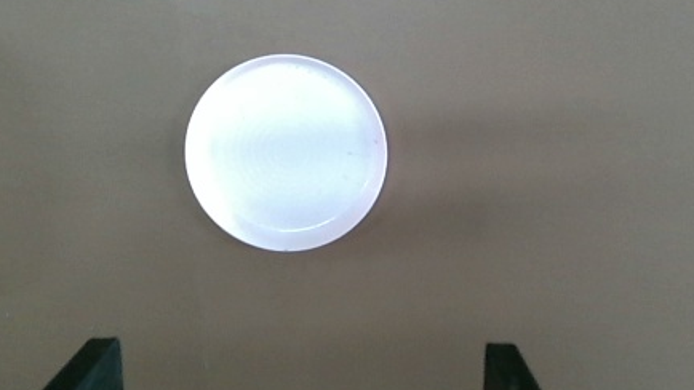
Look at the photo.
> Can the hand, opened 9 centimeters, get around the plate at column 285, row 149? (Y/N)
N
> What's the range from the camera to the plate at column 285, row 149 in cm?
58.3
